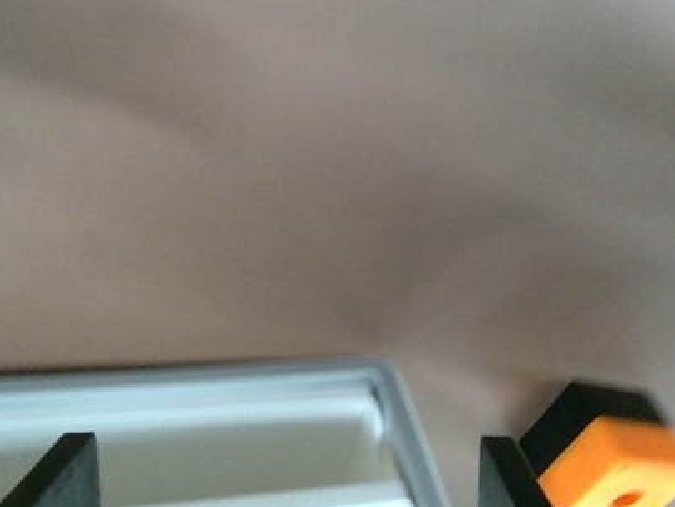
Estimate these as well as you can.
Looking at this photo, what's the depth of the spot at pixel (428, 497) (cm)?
32.7 cm

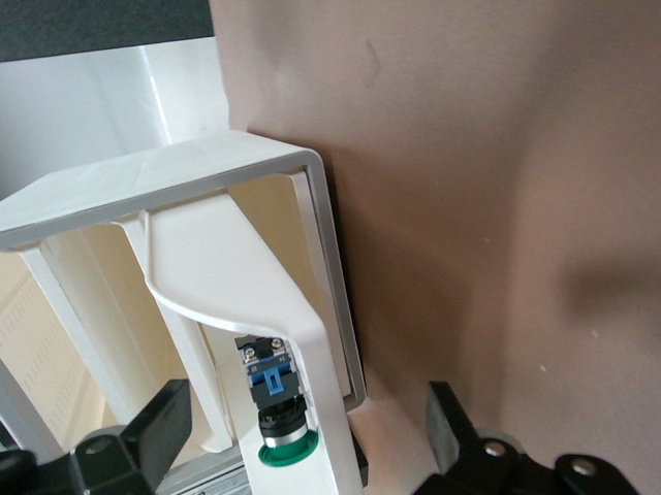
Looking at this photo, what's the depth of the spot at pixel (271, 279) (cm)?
19.1 cm

